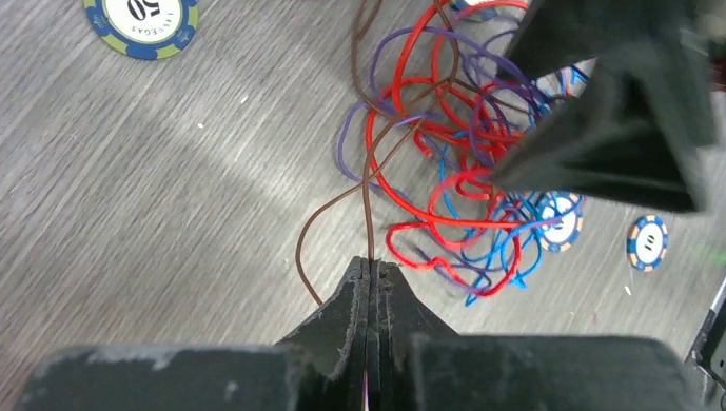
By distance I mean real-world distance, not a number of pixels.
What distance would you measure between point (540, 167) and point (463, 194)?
3.17 inches

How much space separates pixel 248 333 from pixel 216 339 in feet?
0.05

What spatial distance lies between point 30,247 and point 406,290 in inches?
6.00

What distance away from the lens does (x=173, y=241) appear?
19.7 cm

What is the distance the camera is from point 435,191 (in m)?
0.24

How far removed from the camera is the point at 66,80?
178 mm

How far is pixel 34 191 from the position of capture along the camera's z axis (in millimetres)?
177

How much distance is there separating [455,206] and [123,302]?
6.53 inches

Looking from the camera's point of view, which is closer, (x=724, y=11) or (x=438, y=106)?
(x=724, y=11)

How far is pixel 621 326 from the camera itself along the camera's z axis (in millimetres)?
310

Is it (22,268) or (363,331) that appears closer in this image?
(363,331)

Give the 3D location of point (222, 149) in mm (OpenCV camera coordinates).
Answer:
(-61, -24, 201)

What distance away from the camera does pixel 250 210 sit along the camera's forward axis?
20.8 centimetres

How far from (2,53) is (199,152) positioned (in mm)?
74

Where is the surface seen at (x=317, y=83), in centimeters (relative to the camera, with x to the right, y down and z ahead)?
(-2.1, -5.7, 21.5)

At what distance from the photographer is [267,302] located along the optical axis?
214mm

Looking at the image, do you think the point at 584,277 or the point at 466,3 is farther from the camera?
the point at 584,277

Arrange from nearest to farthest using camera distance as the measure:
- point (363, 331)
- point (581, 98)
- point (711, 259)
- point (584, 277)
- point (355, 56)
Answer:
point (363, 331)
point (581, 98)
point (355, 56)
point (584, 277)
point (711, 259)

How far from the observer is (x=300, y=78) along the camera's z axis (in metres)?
0.21

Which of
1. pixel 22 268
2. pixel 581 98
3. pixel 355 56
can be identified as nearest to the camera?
pixel 581 98

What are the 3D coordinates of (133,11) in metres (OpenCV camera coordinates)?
(-0.090, -0.076, 0.183)

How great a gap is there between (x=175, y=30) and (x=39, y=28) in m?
0.05

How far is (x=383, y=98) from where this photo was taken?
22.8cm
